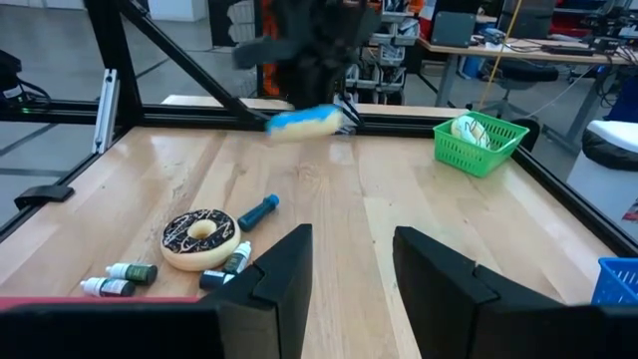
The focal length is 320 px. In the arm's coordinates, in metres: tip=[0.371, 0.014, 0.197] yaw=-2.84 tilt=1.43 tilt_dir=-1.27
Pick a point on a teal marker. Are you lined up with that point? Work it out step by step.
Teal marker: at (257, 210)
Going straight down, the gripper lands: below the image
Offset right in the image ≈ -0.084 m
Offset up in the image ≈ 0.246 m
Image right, in the arm's axes = (cos(yaw), sin(yaw)) = (cos(-2.84), sin(-2.84)) = (-0.955, -0.297)
Image up, in the arm's axes = (-sin(yaw), cos(yaw)) = (0.297, -0.955)
Move = offset right · image right + offset up · image up = -0.084 · (-0.955, -0.297) + 0.246 · (0.297, -0.955) = (0.153, -0.210) m
Target = tip + move = (0.371, 0.014) + (0.153, -0.210) = (0.524, -0.196) m
Distance to move = √(0.153² + (-0.210)²) = 0.260 m
Lined up (within 0.02 m)? 0.260 ≥ 0.02, so no
